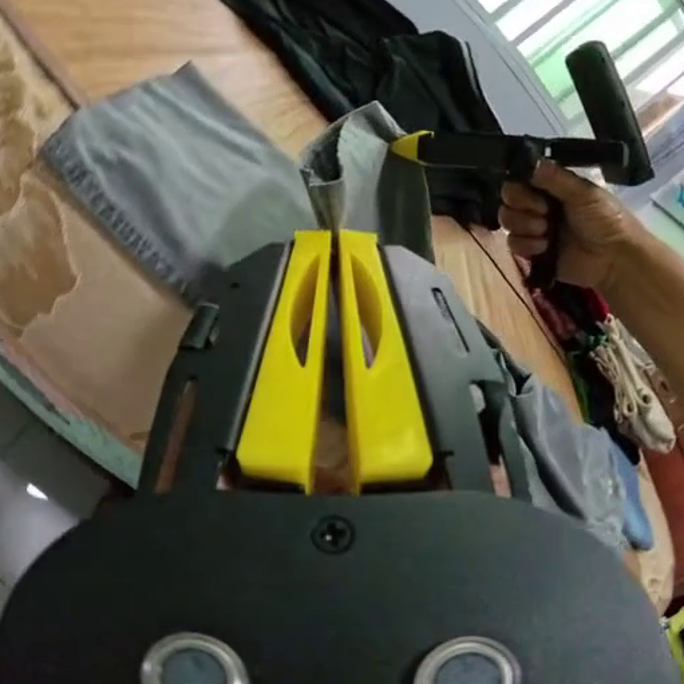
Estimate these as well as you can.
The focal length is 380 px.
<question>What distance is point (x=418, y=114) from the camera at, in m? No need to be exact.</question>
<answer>About 0.89 metres.</answer>
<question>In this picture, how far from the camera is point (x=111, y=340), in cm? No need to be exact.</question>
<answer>About 29 centimetres.</answer>
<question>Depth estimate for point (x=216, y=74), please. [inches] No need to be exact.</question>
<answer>About 18 inches.</answer>
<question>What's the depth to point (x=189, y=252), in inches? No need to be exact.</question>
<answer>About 11 inches.</answer>
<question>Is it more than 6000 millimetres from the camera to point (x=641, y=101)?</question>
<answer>No.</answer>
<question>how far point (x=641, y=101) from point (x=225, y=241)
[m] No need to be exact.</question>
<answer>About 4.13 metres.</answer>
